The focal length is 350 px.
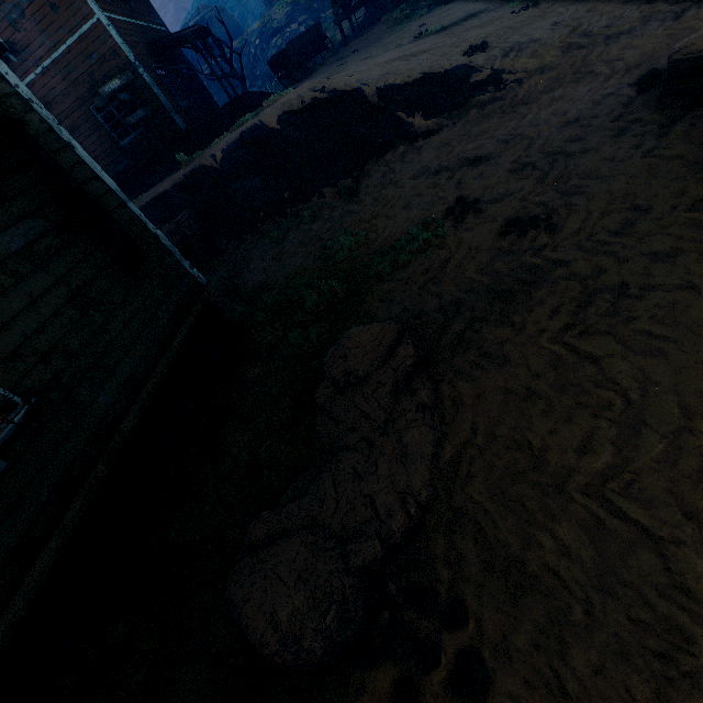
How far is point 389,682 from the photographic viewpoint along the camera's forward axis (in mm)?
2178

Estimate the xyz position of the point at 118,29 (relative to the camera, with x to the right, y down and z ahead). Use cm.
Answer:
(-877, -1212, 1321)

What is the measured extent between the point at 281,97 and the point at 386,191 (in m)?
7.44

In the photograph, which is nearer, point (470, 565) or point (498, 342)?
point (470, 565)

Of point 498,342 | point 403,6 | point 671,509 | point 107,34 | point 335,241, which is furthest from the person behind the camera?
point 403,6

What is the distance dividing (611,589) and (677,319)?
2.16 m

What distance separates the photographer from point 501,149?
6.54m

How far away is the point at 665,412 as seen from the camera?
243 cm

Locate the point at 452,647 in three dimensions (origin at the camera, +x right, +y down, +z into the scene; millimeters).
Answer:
(612, 1801, 2139)

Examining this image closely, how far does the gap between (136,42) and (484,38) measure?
45.0 ft

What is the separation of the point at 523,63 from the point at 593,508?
984cm

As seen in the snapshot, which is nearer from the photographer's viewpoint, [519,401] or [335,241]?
[519,401]

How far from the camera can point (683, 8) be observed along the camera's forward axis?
664cm

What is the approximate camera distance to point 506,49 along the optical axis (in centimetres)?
852

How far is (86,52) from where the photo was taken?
43.1 feet

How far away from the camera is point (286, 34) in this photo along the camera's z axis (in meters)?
28.3

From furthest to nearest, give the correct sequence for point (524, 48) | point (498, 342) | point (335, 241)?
point (524, 48) > point (335, 241) > point (498, 342)

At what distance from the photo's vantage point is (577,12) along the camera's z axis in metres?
8.48

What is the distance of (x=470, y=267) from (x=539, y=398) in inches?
87.1

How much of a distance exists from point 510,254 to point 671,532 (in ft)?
10.8

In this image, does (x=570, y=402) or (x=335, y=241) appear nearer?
(x=570, y=402)

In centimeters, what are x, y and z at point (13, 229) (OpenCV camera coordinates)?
(-370, -134, 385)

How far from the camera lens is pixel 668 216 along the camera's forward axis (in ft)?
11.7
